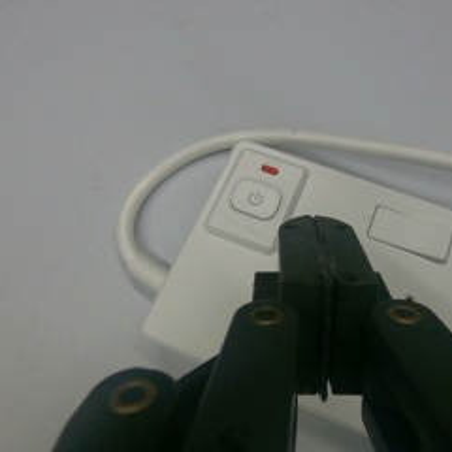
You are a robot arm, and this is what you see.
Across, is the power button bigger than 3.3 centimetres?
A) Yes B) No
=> B
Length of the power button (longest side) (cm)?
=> 1.9 centimetres.
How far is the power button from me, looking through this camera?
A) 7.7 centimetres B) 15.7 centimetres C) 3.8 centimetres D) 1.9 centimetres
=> B
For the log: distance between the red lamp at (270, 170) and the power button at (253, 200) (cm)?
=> 1.5 centimetres.
